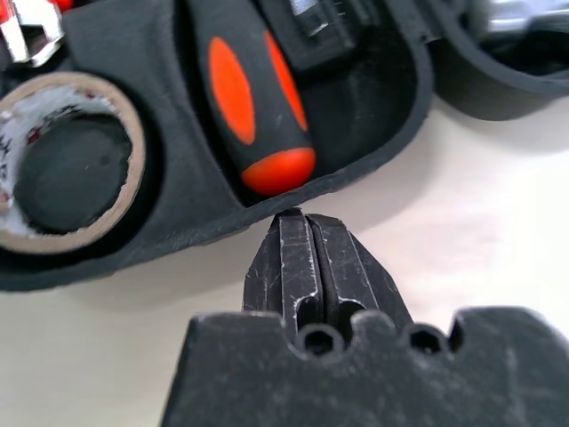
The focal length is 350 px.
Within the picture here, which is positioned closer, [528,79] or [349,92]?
[528,79]

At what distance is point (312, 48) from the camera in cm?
12.1

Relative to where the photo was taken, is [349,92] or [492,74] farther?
[349,92]

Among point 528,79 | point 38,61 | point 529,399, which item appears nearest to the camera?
point 529,399

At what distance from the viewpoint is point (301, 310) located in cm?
6.4

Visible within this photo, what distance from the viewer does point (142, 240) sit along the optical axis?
11.5cm

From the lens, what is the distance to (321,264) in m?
0.074

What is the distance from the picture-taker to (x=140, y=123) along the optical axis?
0.388 feet

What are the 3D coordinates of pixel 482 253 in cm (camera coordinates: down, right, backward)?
(1.5, 7.3, -12.9)

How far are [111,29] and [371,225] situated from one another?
0.118 m

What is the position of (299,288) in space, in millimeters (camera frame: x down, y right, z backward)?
(14, 3, -66)

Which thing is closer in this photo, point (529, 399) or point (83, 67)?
point (529, 399)

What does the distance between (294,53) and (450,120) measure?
6.7cm

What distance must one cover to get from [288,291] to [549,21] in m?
0.123

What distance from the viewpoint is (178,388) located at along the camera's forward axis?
4.3 cm

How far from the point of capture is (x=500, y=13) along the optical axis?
0.369 feet

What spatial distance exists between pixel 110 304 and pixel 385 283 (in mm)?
106

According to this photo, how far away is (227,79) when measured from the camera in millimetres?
112

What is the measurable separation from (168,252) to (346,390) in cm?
7.3

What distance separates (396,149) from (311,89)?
48 millimetres

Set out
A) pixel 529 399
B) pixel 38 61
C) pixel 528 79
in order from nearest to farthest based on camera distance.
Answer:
1. pixel 529 399
2. pixel 528 79
3. pixel 38 61

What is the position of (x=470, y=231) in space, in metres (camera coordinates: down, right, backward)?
(0.007, 0.070, -0.130)

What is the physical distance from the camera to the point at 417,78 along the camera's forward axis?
0.109 metres
